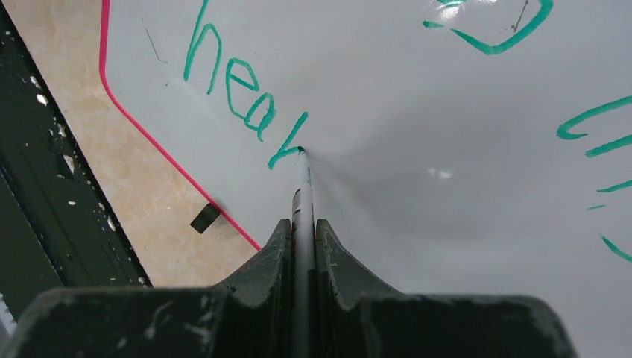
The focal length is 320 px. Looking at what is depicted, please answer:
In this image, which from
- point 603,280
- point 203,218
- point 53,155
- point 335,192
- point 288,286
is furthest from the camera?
point 53,155

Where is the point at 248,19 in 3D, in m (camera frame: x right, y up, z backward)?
(-0.034, 0.080, -0.158)

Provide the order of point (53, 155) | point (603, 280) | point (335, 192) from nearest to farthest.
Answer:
point (603, 280) < point (335, 192) < point (53, 155)

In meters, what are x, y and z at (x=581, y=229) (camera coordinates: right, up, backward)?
(0.107, -0.019, -0.128)

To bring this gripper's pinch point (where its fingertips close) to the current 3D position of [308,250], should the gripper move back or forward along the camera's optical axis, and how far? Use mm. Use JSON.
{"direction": "back", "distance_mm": 47}

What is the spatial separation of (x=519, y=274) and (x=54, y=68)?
0.387m

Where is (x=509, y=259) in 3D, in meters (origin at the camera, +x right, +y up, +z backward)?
(0.093, -0.038, -0.154)

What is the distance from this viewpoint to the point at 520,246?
14.8cm

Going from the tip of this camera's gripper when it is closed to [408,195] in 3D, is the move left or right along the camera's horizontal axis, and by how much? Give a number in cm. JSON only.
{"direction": "right", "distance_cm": 5.3}

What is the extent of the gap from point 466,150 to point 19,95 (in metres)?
0.366

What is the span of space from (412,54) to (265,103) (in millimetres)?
86

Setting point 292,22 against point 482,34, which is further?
point 292,22

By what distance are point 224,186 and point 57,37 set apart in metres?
0.211

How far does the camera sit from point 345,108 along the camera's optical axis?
161 mm

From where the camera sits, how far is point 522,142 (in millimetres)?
124

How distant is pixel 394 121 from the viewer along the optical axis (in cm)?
15.1

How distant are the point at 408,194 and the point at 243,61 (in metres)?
0.114

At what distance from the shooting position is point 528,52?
108mm

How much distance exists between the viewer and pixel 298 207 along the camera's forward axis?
0.477 feet

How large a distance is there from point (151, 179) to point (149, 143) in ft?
0.106

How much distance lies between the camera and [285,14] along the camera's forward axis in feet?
0.491

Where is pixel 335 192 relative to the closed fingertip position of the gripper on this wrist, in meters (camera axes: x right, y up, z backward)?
(0.016, 0.013, -0.048)

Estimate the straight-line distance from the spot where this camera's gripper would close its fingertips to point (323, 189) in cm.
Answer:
5.5

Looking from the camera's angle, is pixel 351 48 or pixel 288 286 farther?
pixel 351 48

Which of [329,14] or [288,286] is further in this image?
[329,14]

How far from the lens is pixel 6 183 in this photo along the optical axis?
0.924 feet

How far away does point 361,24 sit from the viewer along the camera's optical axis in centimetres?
13.4
